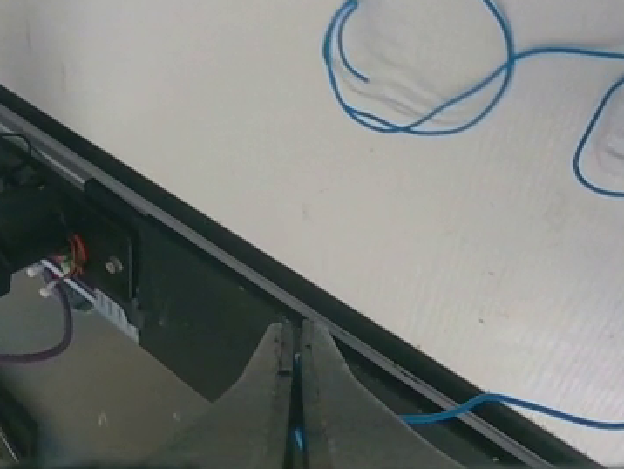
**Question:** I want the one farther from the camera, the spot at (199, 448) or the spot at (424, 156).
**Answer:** spot at (424, 156)

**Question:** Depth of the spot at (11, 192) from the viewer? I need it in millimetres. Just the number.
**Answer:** 526

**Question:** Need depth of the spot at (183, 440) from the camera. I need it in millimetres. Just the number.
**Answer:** 84

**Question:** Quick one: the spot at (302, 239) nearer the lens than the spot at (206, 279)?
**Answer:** Yes.

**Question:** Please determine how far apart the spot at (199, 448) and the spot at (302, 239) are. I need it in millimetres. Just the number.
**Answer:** 323

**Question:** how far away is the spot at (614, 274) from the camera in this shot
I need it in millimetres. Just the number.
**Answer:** 291

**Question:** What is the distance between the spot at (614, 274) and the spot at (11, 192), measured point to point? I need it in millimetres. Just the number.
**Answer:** 436

